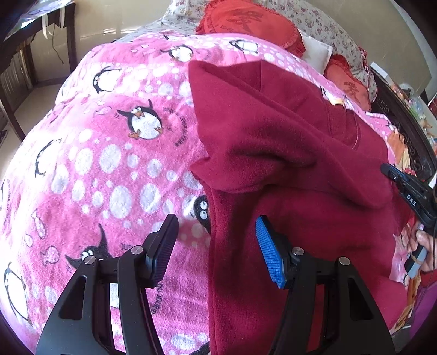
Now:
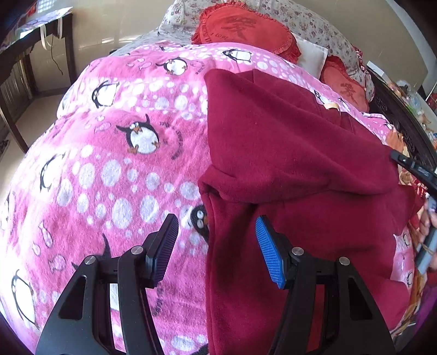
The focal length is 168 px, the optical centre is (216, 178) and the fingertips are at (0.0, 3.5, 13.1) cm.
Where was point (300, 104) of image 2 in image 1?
[307, 97]
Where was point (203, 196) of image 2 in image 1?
[205, 188]
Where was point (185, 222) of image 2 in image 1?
[188, 213]
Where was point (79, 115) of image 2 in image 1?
[79, 100]
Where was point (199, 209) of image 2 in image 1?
[203, 199]
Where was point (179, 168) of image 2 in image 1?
[182, 156]
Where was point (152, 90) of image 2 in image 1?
[156, 76]
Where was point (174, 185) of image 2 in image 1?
[178, 174]
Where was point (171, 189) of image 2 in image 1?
[174, 178]
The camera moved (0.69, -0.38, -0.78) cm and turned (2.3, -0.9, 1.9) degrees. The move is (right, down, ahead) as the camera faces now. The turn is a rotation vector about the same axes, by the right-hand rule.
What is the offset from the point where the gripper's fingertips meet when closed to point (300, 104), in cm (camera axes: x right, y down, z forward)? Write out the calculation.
Match in image 1: (307, 97)
Lens distortion: too large to triangulate
Depth ≈ 19.3 cm
Right of the camera ≈ 11.5 cm
Down from the camera ≈ -10.1 cm
Offset = (right, down, depth) − fingertips = (11.5, -10.1, 19.3) − (0.0, 3.5, 13.1) = (11.5, -13.6, 6.2) cm
Between the fingers? no
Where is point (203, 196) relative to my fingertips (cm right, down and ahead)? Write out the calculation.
Match in image 1: (205, 188)
Lens distortion: small
With the camera's turn undone = (205, 188) rotated by (-2.3, 0.9, -1.9) degrees = (208, 195)
Disparity in x = 208 − 203 = 5 px, too small to triangulate
Depth ≈ 14.4 cm
Right of the camera = (x − centre x) × depth / focal length = (203 − 216) × 14.4 / 168 = -1.1 cm
Down from the camera = (y − centre y) × depth / focal length = (196 − 178) × 14.4 / 168 = 1.5 cm
Offset = (right, down, depth) − fingertips = (-1.1, 1.5, 14.4) − (0.0, 3.5, 13.1) = (-1.1, -2.0, 1.3) cm
Between the fingers? no
